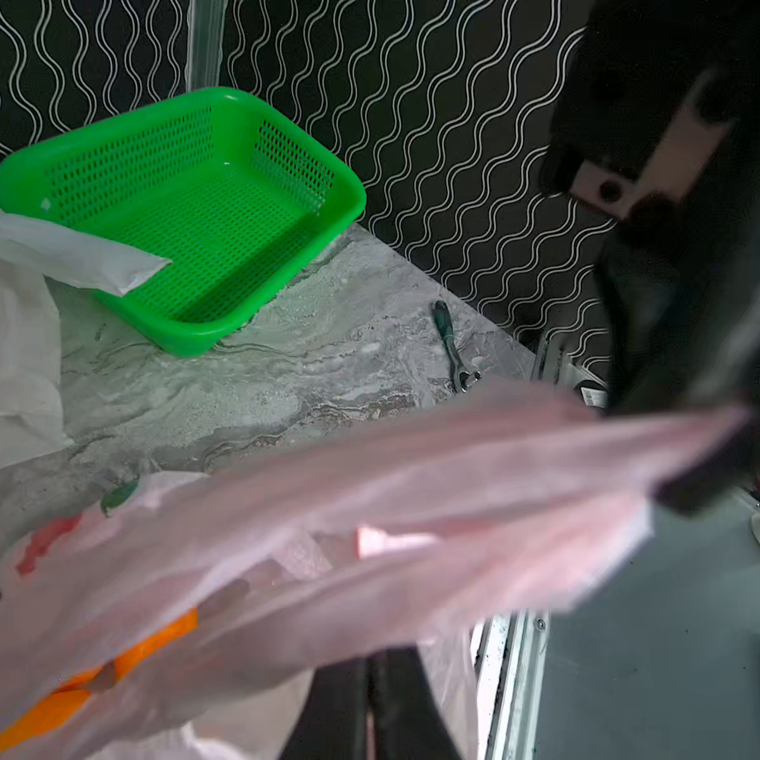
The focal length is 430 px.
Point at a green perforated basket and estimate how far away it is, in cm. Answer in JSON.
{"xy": [185, 210], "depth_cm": 58.3}
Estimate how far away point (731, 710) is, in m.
0.522
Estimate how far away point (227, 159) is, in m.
0.656
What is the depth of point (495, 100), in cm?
57.3
